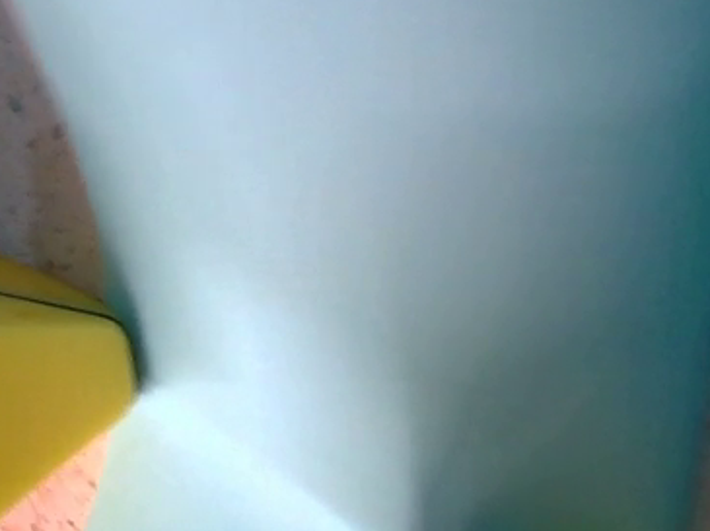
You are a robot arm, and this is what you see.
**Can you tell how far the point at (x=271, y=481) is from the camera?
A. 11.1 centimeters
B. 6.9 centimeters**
A.

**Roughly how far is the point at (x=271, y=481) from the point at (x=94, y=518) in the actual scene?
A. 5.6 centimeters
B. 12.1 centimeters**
A.

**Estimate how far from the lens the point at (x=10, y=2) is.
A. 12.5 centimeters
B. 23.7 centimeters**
A.

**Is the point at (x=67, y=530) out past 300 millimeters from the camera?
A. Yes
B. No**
B.

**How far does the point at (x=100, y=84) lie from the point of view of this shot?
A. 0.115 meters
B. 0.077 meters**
A.

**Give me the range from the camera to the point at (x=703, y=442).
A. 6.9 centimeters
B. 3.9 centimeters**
A.

